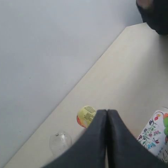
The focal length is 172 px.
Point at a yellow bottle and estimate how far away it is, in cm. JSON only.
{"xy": [86, 115], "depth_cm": 49.0}
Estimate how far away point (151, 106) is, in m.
0.48
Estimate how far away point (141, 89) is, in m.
0.55
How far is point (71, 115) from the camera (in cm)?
62.5
